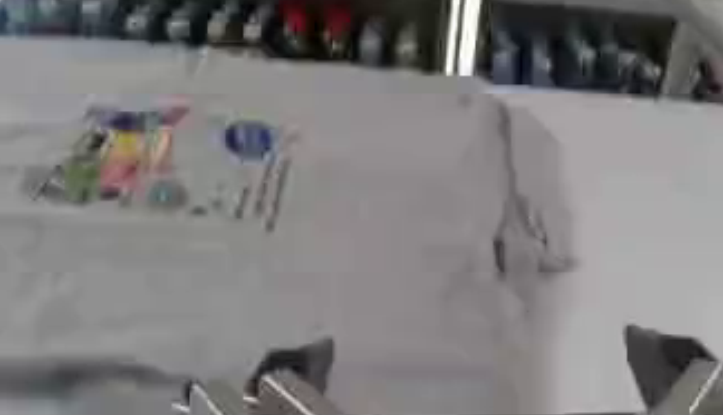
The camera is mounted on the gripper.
Range to the spot at column 485, row 70? Answer in a sentence. -> From the lens, the spot at column 485, row 70 is about 137 centimetres away.
From the camera, how far is the spot at column 346, row 7? Answer in a sentence. -> Seen from the camera, the spot at column 346, row 7 lies at a depth of 149 centimetres.
What's nearer the camera in this picture, the spot at column 355, row 12 or the spot at column 34, row 146? Answer in a sentence. -> When the spot at column 355, row 12 and the spot at column 34, row 146 are compared by distance to the camera, the closer is the spot at column 34, row 146.
How far does the camera sit from the spot at column 268, row 39? Answer in a sentence. -> The spot at column 268, row 39 lies at roughly 144 centimetres from the camera.
Next: the spot at column 320, row 324 or the spot at column 641, row 166, which is closer to the camera? Answer in a sentence. -> Between the spot at column 320, row 324 and the spot at column 641, row 166, the one closer to the camera is the spot at column 320, row 324.
